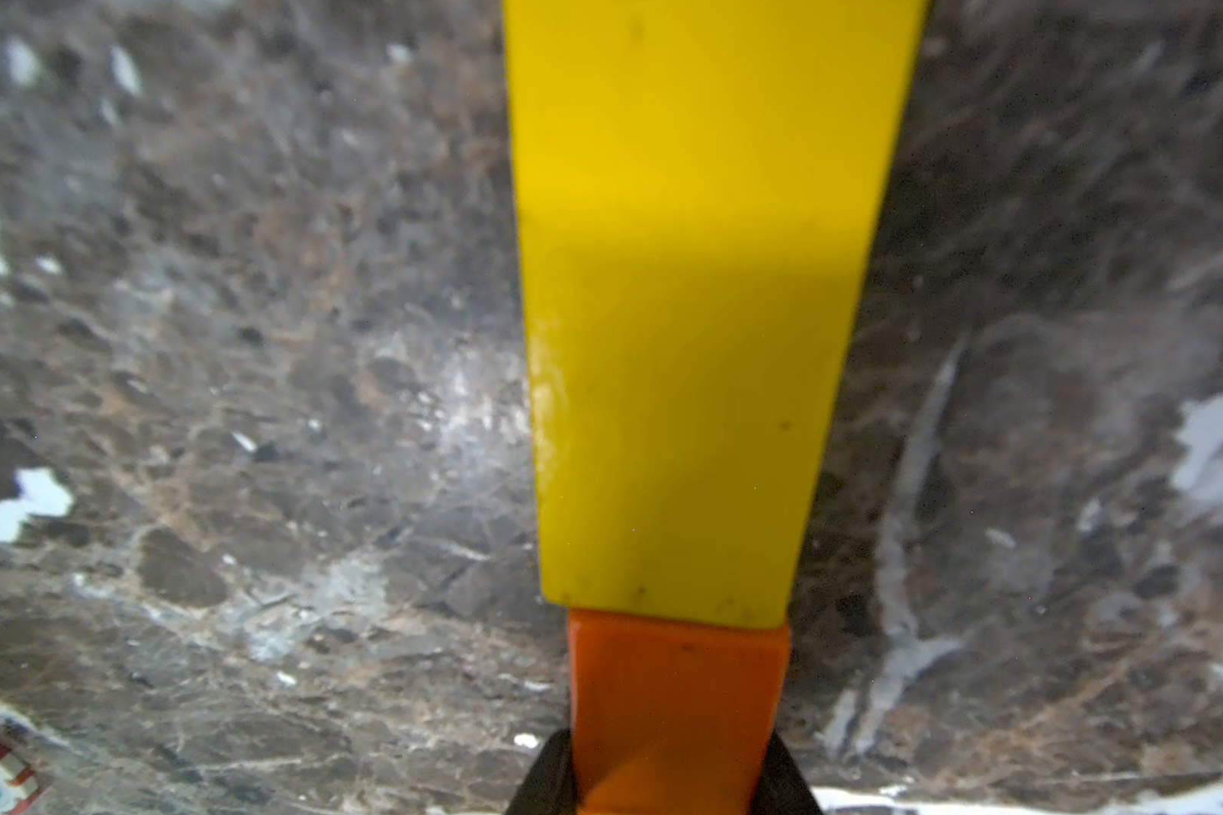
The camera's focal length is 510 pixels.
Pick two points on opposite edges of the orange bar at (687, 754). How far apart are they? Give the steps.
Actual size ≈ 2.8 cm
Edge pixels: (574, 754), (764, 754)
Apparent size = 764 - 574 = 190 px
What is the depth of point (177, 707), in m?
0.109
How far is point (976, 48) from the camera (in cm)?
4.6
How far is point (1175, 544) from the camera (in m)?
0.068
